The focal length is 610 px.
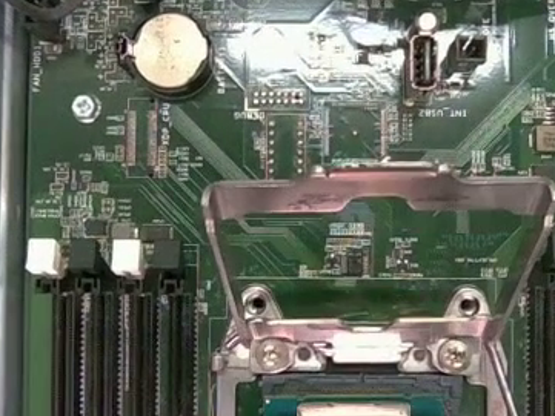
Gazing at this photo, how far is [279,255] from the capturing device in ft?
0.537

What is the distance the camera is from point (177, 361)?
0.162 m

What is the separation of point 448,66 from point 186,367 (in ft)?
0.351

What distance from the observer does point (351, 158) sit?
0.164m

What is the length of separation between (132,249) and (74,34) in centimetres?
6.6

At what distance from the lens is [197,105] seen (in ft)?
0.553

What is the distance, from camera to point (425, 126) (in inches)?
6.41

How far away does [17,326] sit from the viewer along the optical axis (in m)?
0.165

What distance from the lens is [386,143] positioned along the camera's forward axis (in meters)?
0.163

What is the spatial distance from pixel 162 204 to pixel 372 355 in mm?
69

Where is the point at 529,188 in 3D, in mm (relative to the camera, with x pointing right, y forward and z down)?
(68, 159, -5)

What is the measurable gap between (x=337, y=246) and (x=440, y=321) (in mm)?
34

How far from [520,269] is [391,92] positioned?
5.9 cm

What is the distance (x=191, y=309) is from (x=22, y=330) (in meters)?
0.046

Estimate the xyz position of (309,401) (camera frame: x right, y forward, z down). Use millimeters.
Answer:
(8, 147, 47)

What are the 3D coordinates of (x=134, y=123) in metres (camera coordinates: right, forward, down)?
(-0.039, 0.170, -0.023)

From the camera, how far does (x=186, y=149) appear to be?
0.551 ft

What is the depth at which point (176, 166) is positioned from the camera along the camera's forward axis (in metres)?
0.168
